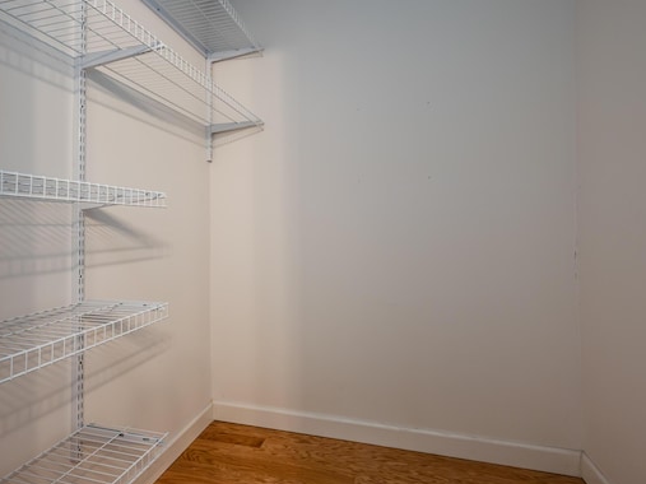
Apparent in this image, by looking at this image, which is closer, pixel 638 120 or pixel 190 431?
pixel 638 120

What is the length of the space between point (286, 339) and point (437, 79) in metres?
1.44

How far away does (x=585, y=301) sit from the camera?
1.36m

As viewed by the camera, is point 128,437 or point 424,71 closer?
point 128,437

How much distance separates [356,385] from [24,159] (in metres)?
1.52

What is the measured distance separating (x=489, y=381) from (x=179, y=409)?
4.55ft

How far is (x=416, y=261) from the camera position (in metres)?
1.54

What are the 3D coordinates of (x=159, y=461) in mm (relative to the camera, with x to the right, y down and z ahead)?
(-663, 889, 1352)

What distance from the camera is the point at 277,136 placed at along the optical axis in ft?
5.46

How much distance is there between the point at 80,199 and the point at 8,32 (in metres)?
0.47

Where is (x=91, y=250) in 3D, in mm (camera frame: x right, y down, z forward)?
(-740, 25, 1035)

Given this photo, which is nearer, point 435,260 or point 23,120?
point 23,120

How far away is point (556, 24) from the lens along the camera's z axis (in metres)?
1.37

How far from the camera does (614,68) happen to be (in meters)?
1.16

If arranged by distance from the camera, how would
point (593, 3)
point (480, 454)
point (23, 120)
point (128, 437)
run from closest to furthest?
1. point (23, 120)
2. point (128, 437)
3. point (593, 3)
4. point (480, 454)

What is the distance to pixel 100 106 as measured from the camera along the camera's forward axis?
1.05 metres

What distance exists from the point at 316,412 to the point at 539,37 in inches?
77.7

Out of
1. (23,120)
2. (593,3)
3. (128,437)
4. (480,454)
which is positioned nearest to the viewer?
(23,120)

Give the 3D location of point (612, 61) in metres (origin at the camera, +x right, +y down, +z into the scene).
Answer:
(1.02, -0.64, 1.17)

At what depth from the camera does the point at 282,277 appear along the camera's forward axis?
1684mm

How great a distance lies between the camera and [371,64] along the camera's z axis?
1552 millimetres

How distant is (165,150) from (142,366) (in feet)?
2.86

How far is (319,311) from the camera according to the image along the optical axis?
65.0 inches
